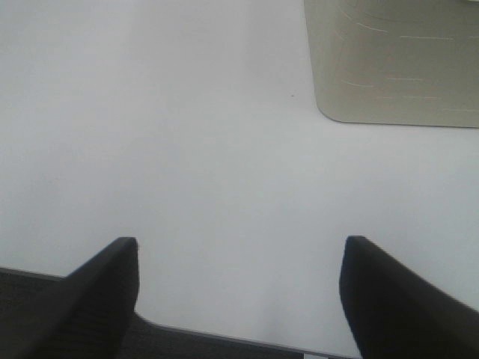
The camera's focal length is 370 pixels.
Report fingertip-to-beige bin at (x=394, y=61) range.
11.7 in
